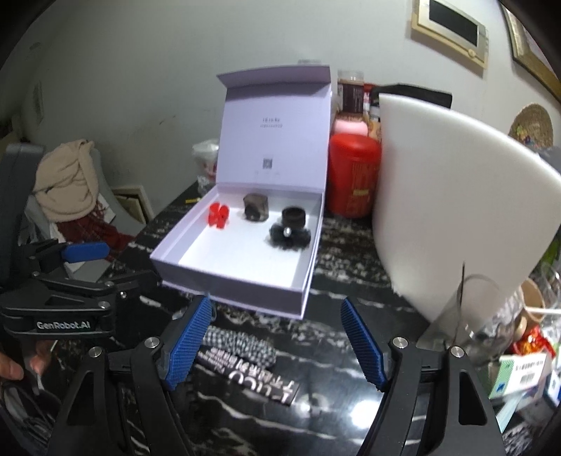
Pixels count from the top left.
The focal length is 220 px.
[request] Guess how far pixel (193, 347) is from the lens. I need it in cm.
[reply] That's 8.5cm.
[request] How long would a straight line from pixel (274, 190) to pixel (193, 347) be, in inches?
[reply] Roughly 13.9in in a straight line.
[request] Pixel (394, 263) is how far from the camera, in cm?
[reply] About 28.3cm from the camera.
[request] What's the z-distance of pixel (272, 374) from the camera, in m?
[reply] 0.207m, roughly.
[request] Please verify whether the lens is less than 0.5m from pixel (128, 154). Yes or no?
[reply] No.
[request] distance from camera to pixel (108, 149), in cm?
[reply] Looks like 77.0cm.
